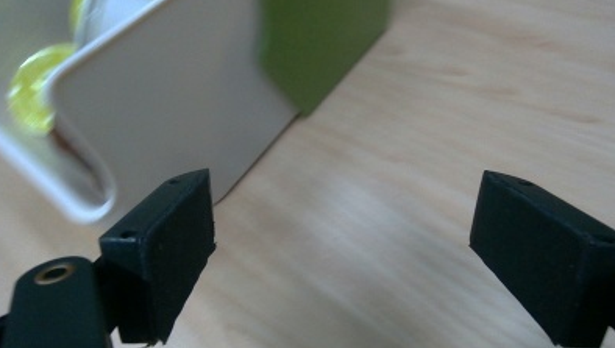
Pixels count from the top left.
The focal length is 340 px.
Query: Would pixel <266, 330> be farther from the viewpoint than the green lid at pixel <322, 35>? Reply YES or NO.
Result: NO.
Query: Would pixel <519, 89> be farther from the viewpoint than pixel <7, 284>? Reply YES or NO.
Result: YES.
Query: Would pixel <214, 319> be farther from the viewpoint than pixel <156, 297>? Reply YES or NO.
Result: YES.
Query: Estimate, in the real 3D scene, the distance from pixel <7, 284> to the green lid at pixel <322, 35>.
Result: About 22.1cm.
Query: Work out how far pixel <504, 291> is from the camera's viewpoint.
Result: About 15.8cm.
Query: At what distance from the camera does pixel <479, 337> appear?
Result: About 14.9cm.
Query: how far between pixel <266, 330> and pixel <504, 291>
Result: About 11.4cm.
